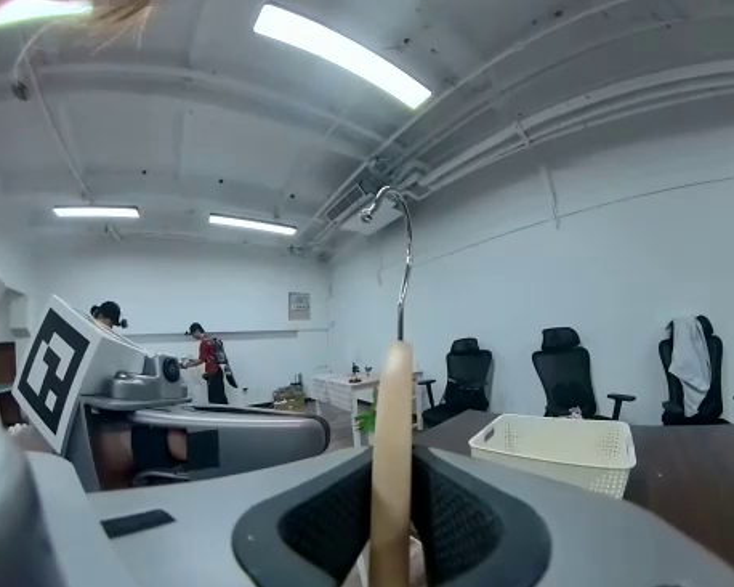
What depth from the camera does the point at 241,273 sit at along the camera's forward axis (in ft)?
14.534

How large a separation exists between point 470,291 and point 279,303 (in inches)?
144.42

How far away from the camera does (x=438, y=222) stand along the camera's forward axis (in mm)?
3012

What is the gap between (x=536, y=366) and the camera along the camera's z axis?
1.546m

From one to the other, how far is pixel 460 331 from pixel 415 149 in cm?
212.4

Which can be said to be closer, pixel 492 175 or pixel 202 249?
pixel 492 175

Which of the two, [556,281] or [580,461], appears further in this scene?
[556,281]

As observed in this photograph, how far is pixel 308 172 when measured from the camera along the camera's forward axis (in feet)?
10.658

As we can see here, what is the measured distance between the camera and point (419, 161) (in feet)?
8.412

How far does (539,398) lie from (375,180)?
317.6 cm

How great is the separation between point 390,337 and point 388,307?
46.6 cm

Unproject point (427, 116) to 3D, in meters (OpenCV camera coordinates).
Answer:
(0.574, -1.911, 2.294)

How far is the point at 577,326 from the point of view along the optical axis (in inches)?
61.36

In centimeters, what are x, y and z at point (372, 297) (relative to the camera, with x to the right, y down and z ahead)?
(9.0, 6.3, 404.9)

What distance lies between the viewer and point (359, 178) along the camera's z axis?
10.781ft

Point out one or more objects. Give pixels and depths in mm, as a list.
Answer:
- basket [555, 453]: 462 mm

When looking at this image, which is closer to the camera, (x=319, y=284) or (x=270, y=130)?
(x=270, y=130)

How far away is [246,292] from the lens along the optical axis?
4.435 m
